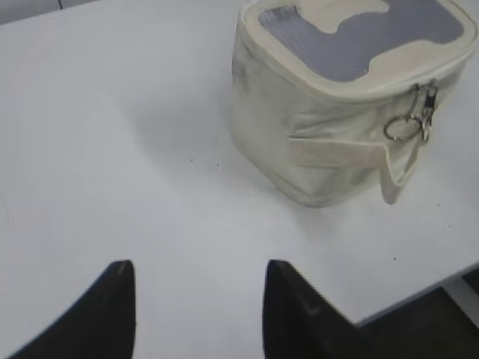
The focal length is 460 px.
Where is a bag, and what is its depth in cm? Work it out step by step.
Pixel: (327, 139)
Endpoints: (236, 23), (433, 123)
Size in the image = √((433 − 236)² + (123 − 23)²) = 221 px
Physical size ≈ 18.6 cm
Depth = focal length × physical size / size in the image = 460 × 18.6 / 221 = 38.7 cm
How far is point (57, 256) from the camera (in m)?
0.41
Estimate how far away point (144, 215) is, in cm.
43.6
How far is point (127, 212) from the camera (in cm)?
44.0
